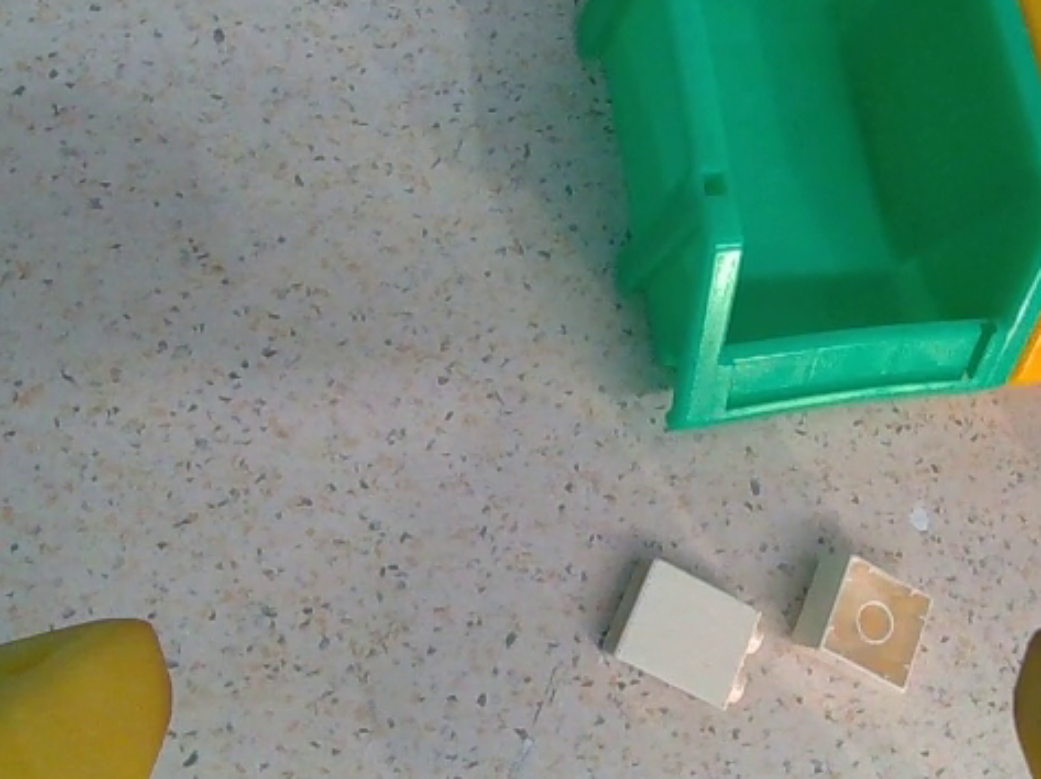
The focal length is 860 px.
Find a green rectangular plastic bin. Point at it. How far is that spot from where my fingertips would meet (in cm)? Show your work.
Where the fingertips would meet: at (588, 672), depth ~ 9.3 cm
Green rectangular plastic bin: at (857, 205), depth ~ 32.4 cm
Ahead = object depth - fingertip depth = 32.4 - 9.3 = 23.1 cm
Right of the fingertips ~ 10.5 cm
Down from the fingertips ~ -9.2 cm
Total distance = sqrt(ahead**2 + right**2 + down**2) = sqrt(23.1**2 + 10.5**2 + (-9.2)**2) = 27.0 cm
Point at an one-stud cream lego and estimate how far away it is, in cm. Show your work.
Pixel: (692, 634)
Edges: (623, 601), (743, 661)
Size in pixels = sqrt((743 - 623)**2 + (661 - 601)**2) = 134 px
True size ~ 4.0 cm
Distance from the camera = focal length * true size / size in pixels = 860 * 4.0 / 134 = 25.7 cm
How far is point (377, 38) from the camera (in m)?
0.30
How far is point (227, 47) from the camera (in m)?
0.28
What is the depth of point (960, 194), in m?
0.29
